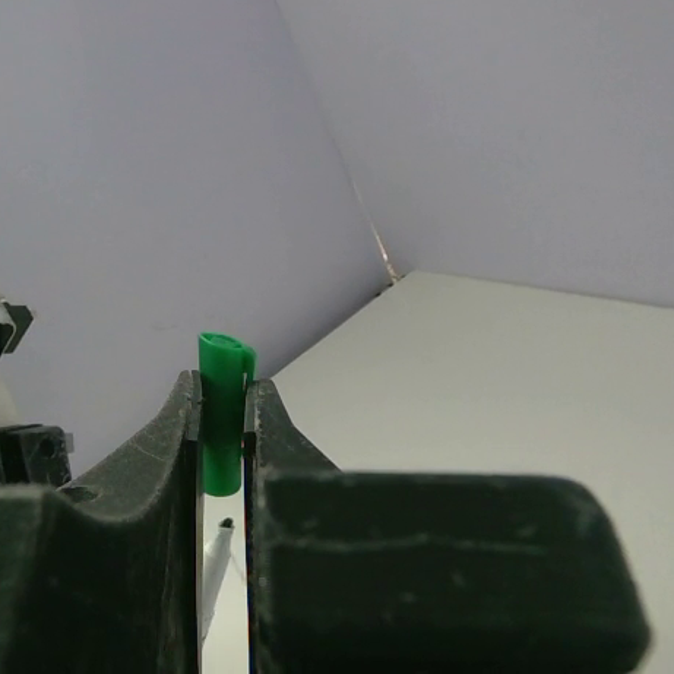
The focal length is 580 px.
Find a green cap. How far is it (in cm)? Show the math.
Pixel: (225, 360)
Edge pixels: (227, 335), (227, 494)
Size in the image = 494 - 335 = 159 px
Real size ≈ 4.2 cm
Depth = focal length · real size / size in the image = 580 · 4.2 / 159 = 15.3 cm
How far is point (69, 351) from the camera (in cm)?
75.4
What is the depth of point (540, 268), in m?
0.720
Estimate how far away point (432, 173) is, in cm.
77.6
